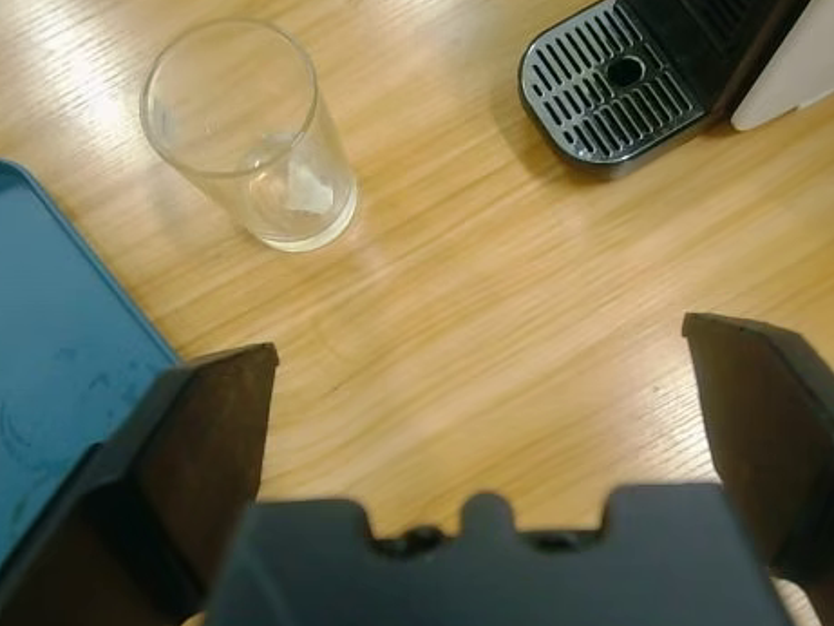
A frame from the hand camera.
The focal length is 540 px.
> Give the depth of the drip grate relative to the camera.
26.9 cm
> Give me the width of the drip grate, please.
6.8 cm
